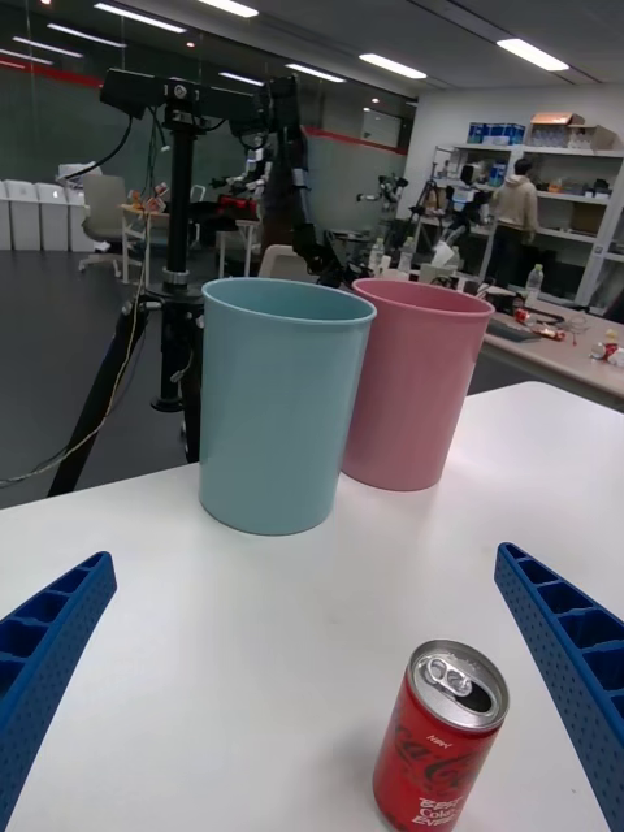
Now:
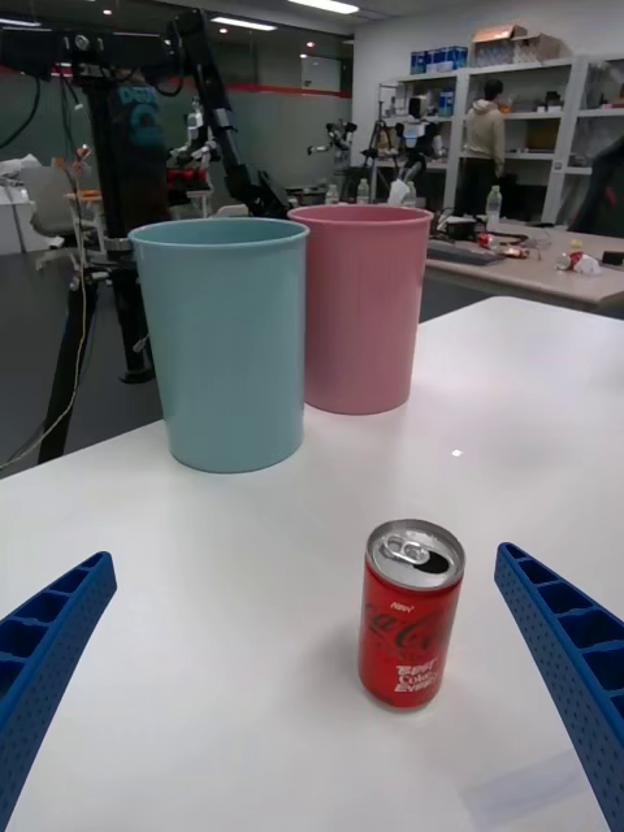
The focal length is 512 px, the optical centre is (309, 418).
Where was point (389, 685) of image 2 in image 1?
[408, 814]
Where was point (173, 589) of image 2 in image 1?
[190, 657]
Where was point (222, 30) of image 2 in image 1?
[295, 76]
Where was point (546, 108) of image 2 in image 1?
[594, 194]
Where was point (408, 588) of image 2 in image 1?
[448, 723]
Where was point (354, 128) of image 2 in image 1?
[405, 183]
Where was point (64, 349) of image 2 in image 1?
[104, 369]
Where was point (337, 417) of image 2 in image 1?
[367, 489]
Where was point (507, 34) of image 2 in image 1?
[565, 120]
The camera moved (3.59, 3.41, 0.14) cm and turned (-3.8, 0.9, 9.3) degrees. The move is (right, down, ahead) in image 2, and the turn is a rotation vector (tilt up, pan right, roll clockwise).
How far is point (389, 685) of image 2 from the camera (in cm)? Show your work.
Same point in image 1: (408, 814)
Lens distortion: small
Without the rotation = (408, 814) rotated by (3.8, -0.9, -9.3) degrees = (452, 742)
Disparity in x = 452 - 389 = 63 px
Pixels from centre = 452 - 309 = 143 px
Depth = (focal length * move right - pixels from centre * move ahead) / disparity = (512 * 3.59 - 143 * 0.14) / 63 = (1838.08 - 20.02) / 63 = 1818.06 / 63 = 28.9 cm
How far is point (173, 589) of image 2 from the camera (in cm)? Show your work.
Same point in image 1: (190, 657)
Lens distortion: small
Without the rotation = (190, 657) rotated by (3.8, -0.9, -9.3) degrees = (222, 634)
Disparity in x = 222 - 173 = 49 px
Pixels from centre = 222 - 309 = -87 px
Depth = (focal length * move right - pixels from centre * move ahead) / disparity = (512 * 3.59 - (-87) * 0.14) / 49 = (1838.08 - (-12.18)) / 49 = 1850.26 / 49 = 37.8 cm
